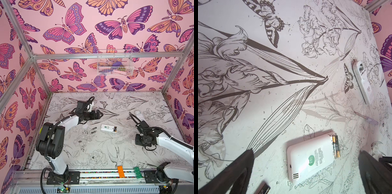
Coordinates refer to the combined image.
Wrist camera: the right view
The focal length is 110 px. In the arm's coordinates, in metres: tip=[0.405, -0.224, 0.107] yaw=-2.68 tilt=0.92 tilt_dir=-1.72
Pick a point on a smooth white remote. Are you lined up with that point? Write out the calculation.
Smooth white remote: at (311, 156)
Spot straight below the gripper: (266, 143)
Offset right in the picture ≈ 0.076 m
Offset up in the picture ≈ -0.025 m
Picture right, in the arm's axes = (cos(yaw), sin(yaw)) = (cos(-2.68), sin(-2.68)) = (-0.895, -0.445)
Picture up, in the arm's axes = (-sin(yaw), cos(yaw)) = (0.445, -0.895)
Move = offset right × picture right + offset up × picture up = 0.076 × (-0.895, -0.445) + (-0.025) × (0.445, -0.895) = (-0.079, -0.011) m
Target = tip + move = (0.405, -0.224) + (-0.079, -0.011) = (0.326, -0.235) m
Distance to move = √((-0.079)² + (-0.011)²) = 0.080 m
Lined up (within 0.02 m)? 0.080 ≥ 0.02, so no
